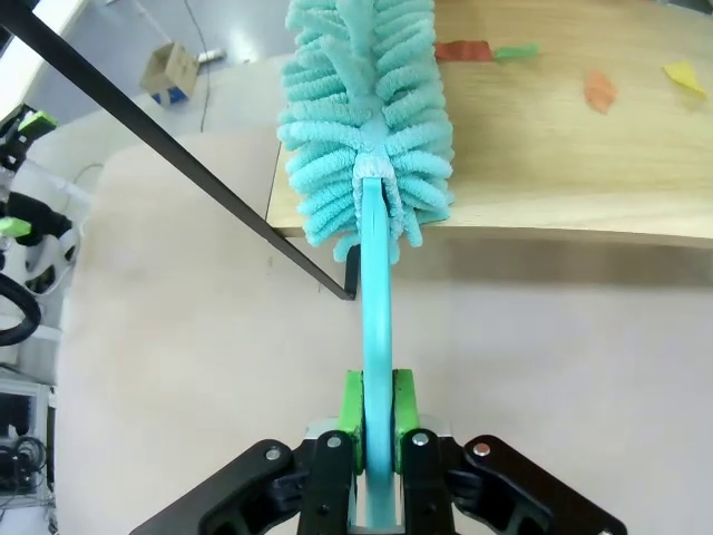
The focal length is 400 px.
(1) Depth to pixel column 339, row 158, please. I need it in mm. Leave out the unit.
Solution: 135
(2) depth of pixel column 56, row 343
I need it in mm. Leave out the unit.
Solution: 1486
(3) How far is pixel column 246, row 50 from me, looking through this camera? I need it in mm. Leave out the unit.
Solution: 1757
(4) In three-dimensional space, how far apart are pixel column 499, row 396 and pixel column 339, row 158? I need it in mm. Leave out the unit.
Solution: 255
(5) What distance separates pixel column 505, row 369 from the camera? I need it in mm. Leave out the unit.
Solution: 313
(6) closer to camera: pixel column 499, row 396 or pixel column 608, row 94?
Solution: pixel column 608, row 94
